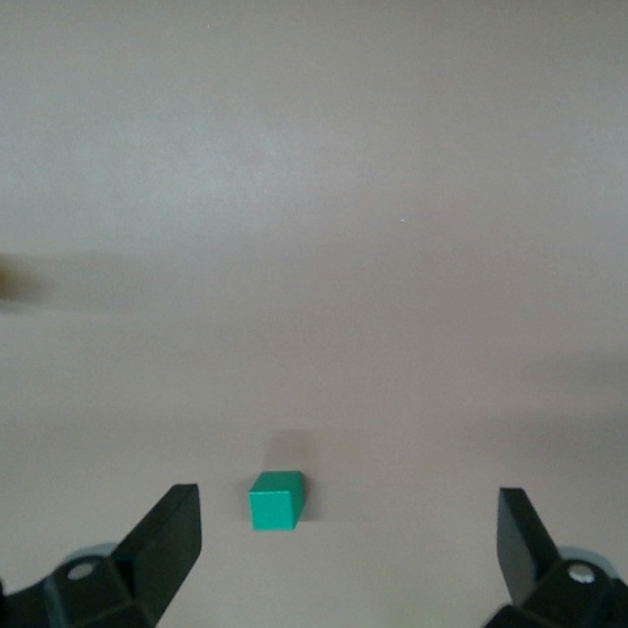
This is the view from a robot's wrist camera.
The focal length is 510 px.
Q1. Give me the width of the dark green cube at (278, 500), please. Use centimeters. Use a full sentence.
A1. The physical width of the dark green cube at (278, 500) comes out to 6 centimeters.

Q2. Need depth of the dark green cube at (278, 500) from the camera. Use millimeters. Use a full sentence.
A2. The dark green cube at (278, 500) appears at a camera distance of 568 millimeters.

